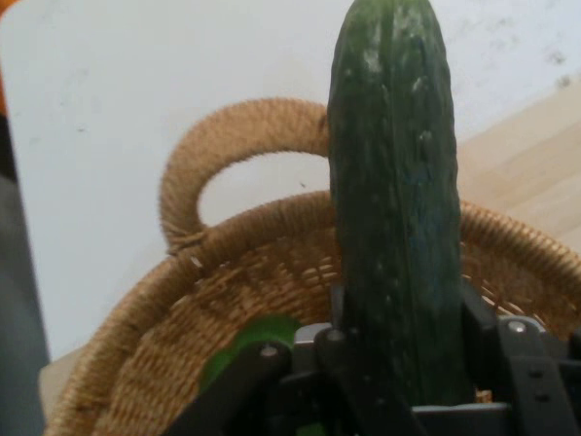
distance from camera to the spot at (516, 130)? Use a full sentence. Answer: The spot at (516, 130) has a depth from the camera of 13.0 inches.
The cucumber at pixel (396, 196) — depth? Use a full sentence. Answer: Looking through the camera, the cucumber at pixel (396, 196) is about 5.6 inches away.
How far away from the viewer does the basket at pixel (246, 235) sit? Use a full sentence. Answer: The camera is separated from the basket at pixel (246, 235) by 10.6 inches.
